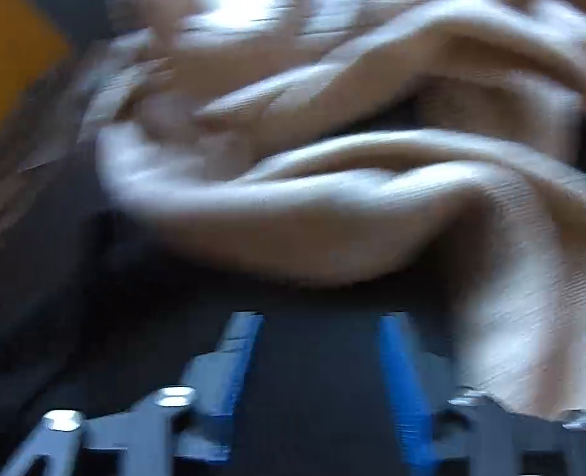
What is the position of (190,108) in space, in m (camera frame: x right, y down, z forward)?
(-0.067, -0.082, 0.235)

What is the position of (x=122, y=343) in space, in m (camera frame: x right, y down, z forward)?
(-0.117, 0.073, 0.241)

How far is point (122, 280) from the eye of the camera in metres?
0.266

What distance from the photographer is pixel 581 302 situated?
0.116 metres

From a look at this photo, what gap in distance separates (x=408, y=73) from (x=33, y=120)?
2.668 feet

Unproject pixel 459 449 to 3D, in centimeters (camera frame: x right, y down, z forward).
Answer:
(3.3, 4.3, 6.5)

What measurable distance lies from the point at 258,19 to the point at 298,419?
223 millimetres

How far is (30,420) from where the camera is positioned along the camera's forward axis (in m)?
0.254

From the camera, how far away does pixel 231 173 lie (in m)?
0.211

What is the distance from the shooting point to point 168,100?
0.245 meters

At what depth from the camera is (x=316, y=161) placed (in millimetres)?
182

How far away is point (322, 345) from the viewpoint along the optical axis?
179 millimetres

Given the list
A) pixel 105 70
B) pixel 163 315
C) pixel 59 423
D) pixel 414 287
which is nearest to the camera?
pixel 59 423

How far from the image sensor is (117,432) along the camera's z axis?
0.069 meters

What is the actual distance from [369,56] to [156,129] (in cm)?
15.1

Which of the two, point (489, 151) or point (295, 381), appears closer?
point (489, 151)

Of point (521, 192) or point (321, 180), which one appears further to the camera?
point (321, 180)

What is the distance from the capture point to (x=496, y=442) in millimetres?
61

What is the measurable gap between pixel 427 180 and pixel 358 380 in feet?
0.302

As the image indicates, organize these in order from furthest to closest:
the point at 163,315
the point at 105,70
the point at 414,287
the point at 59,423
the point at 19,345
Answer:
the point at 105,70, the point at 19,345, the point at 163,315, the point at 414,287, the point at 59,423

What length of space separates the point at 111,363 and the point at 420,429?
0.232 metres

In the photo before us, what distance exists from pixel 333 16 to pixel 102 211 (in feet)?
0.823

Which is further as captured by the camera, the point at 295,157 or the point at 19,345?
the point at 19,345
